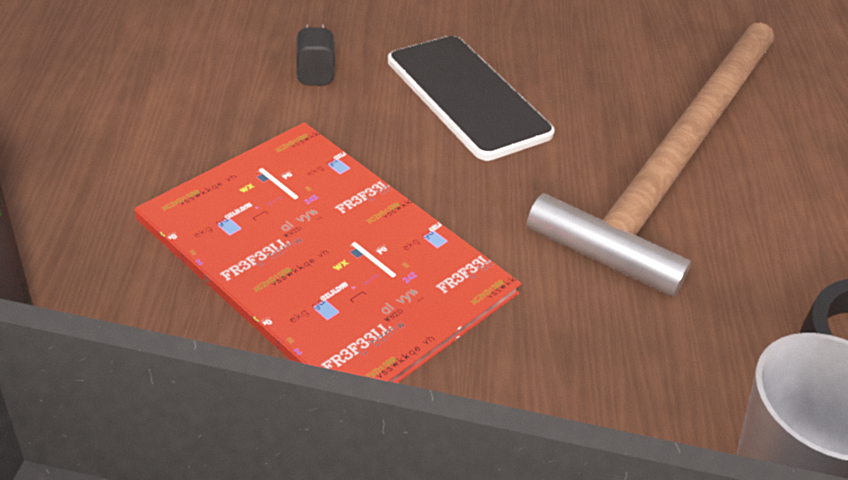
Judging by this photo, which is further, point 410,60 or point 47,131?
point 410,60

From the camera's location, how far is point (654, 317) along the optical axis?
0.665m

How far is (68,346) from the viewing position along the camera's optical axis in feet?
1.532

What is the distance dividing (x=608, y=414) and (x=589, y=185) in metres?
0.208

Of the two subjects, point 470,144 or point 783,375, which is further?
point 470,144

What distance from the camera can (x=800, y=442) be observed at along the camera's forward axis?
0.507m

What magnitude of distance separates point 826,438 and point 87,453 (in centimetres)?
41.0

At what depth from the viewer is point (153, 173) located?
0.722 metres

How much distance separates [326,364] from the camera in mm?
602

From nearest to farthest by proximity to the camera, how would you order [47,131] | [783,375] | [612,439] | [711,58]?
[612,439], [783,375], [47,131], [711,58]

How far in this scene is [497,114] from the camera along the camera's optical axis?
2.605 ft

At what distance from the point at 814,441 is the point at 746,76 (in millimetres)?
363

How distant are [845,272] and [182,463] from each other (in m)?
0.469

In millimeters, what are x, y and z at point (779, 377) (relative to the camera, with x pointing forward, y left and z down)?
(571, -199, 77)

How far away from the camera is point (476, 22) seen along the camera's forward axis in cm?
90.2

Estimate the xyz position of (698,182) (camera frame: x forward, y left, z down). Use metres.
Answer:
(0.769, -0.207, -0.043)

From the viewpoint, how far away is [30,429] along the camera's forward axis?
0.523m

